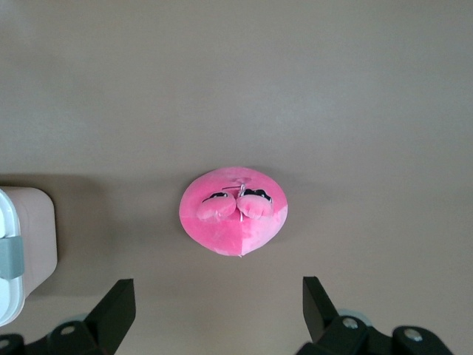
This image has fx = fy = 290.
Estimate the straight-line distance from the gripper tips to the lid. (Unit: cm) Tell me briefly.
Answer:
Something like 44.3 cm.
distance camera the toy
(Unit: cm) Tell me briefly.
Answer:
About 40.8 cm.
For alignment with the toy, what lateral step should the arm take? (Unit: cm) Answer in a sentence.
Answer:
That's 0.7 cm right.
